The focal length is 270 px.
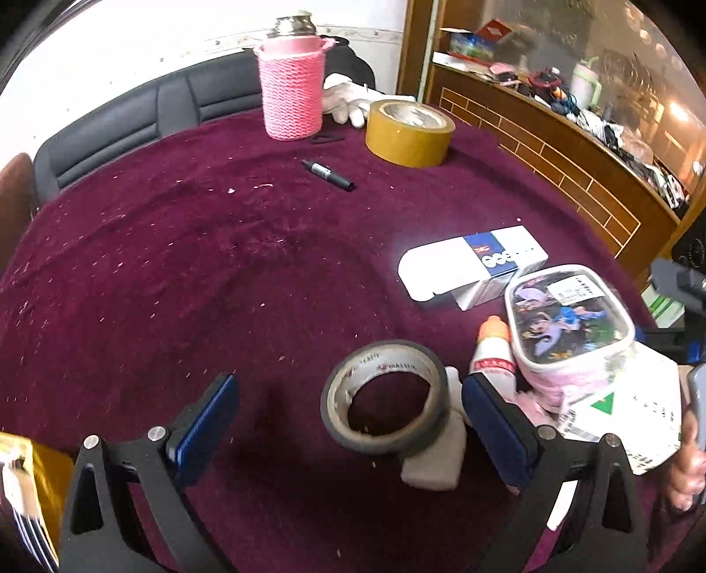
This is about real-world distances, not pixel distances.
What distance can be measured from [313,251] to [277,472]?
147mm

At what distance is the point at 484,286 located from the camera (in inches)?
6.07

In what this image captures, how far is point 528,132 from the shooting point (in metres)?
0.644

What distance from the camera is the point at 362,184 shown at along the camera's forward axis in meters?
0.250

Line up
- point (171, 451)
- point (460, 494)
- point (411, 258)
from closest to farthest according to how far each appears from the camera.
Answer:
1. point (171, 451)
2. point (460, 494)
3. point (411, 258)

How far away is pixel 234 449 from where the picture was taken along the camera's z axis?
114mm

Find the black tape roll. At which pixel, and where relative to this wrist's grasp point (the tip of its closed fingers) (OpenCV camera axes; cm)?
(383, 401), offset (1.7, 2.1, 0.6)

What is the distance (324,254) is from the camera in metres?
0.193

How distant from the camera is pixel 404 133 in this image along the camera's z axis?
25.5 cm

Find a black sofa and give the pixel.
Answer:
(133, 115)

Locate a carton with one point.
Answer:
[475, 269]

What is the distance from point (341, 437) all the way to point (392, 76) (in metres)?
1.825

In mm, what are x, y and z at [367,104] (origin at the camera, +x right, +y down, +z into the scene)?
(22, -278, 322)

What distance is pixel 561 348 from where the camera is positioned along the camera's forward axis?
107 mm

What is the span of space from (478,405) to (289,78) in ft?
1.159

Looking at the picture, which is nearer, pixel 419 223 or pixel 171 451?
pixel 171 451

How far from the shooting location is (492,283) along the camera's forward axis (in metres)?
0.155

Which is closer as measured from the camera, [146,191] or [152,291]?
[152,291]

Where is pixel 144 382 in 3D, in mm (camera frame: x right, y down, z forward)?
(-129, 54, 126)

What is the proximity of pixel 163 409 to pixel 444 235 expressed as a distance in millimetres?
241

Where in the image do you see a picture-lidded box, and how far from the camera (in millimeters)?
(569, 315), 116 millimeters
